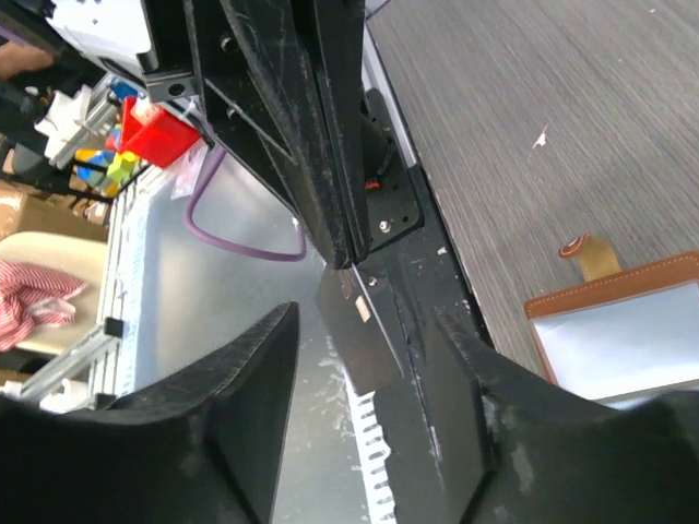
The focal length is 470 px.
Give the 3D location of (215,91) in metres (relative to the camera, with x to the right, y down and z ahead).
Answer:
(-0.046, -0.059, 0.165)

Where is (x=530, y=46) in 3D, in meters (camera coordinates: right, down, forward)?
(0.164, -0.195, 0.419)

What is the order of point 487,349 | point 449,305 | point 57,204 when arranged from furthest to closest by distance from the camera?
point 57,204 > point 449,305 > point 487,349

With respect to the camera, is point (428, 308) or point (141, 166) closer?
point (428, 308)

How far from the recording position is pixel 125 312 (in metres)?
0.720

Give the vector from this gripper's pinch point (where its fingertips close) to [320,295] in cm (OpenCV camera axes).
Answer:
(-3.1, 1.6, 31.9)

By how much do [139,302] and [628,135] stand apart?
0.648m

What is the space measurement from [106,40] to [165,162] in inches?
15.96

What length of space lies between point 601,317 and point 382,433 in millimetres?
188

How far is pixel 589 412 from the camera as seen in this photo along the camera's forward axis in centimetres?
6.6

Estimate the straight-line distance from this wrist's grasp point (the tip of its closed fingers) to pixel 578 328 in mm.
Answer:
178

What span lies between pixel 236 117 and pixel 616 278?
231 mm

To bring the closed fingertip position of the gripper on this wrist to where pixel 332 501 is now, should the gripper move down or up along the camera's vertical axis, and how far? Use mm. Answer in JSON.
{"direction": "down", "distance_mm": 174}

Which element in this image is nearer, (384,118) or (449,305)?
(449,305)

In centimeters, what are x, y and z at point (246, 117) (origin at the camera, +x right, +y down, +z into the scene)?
(-3.5, -4.9, 16.1)

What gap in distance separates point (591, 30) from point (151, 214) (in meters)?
0.675

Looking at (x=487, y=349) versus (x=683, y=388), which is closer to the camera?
(x=487, y=349)

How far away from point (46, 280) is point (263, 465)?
1616 millimetres

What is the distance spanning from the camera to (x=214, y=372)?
0.090 m

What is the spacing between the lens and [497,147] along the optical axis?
402 millimetres

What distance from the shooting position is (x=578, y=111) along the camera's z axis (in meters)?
0.365

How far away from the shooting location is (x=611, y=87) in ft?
1.161

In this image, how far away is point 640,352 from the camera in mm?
258

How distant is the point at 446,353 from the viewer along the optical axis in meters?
0.110

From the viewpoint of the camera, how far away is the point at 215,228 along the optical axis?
63.9 centimetres

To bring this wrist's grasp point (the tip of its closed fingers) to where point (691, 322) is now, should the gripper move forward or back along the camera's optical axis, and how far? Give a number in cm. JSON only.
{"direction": "forward", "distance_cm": 9.0}

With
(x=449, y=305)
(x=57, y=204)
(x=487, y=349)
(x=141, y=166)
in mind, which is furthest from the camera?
(x=57, y=204)
